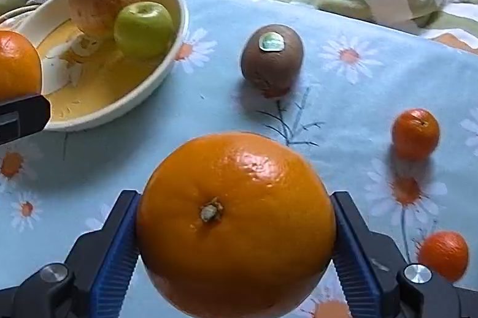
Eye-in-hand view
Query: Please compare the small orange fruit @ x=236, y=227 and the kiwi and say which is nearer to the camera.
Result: In the depth comparison of the small orange fruit @ x=236, y=227 and the kiwi, the closer one is the small orange fruit.
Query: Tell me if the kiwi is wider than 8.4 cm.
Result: no
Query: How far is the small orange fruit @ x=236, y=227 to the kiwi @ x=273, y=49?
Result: The straight-line distance between the small orange fruit @ x=236, y=227 and the kiwi @ x=273, y=49 is 21 cm.
